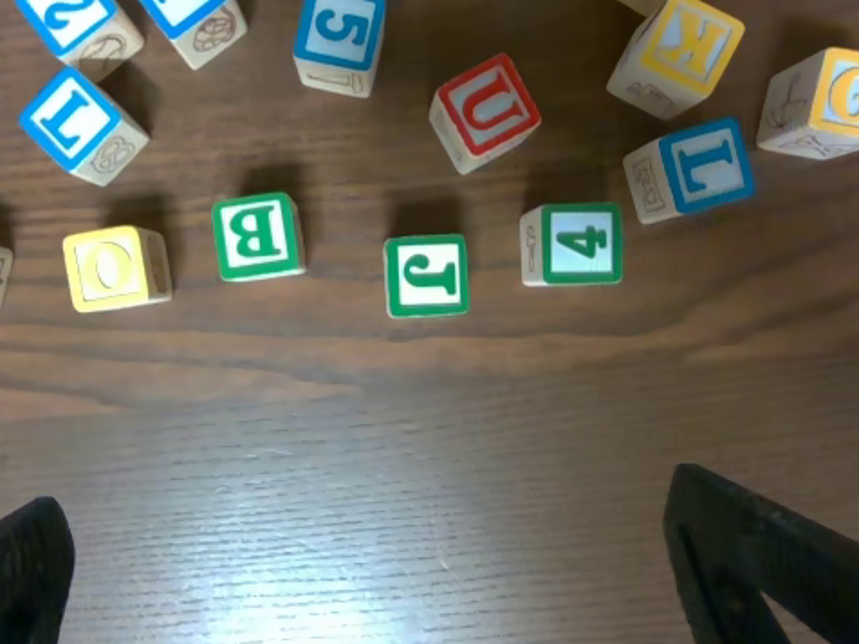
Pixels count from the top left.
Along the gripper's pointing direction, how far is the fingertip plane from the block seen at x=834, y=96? Approximately 0.16 metres.
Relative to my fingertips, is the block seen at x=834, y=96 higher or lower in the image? Higher.
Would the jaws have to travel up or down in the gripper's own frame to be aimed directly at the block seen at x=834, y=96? Up.
